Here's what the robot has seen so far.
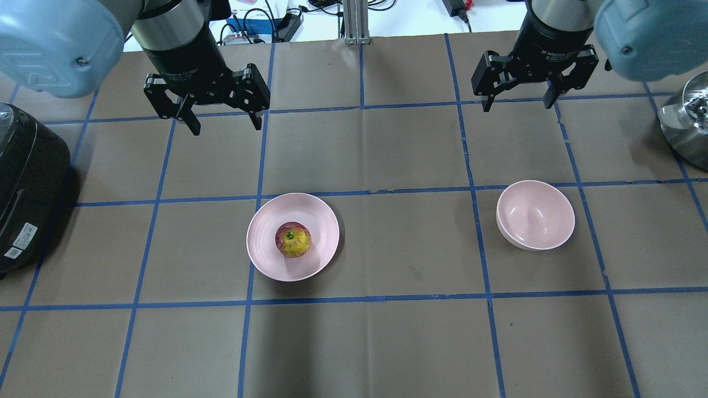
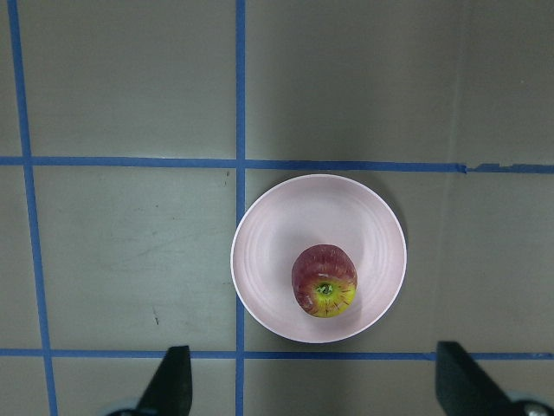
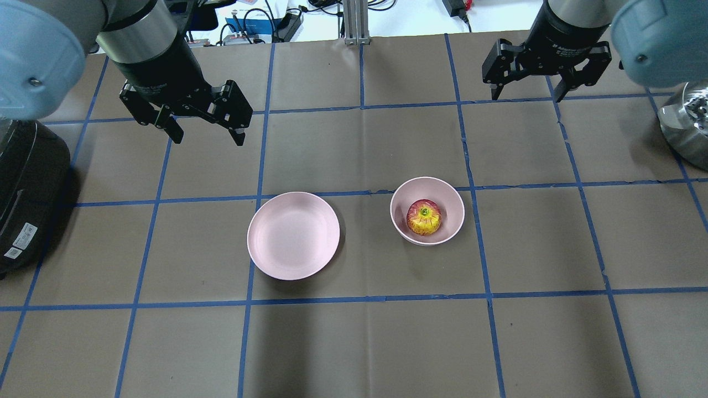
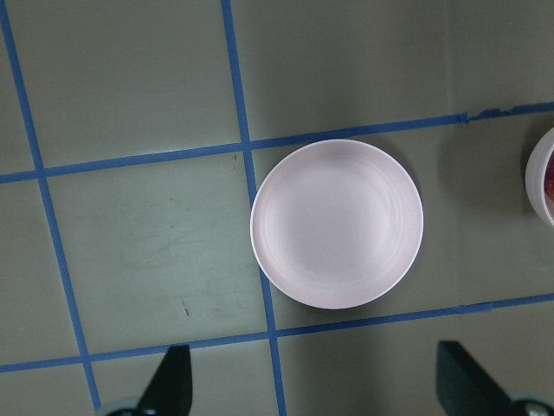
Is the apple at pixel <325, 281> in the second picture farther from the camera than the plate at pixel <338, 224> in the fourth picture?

nope

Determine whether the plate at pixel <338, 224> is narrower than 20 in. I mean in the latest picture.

yep

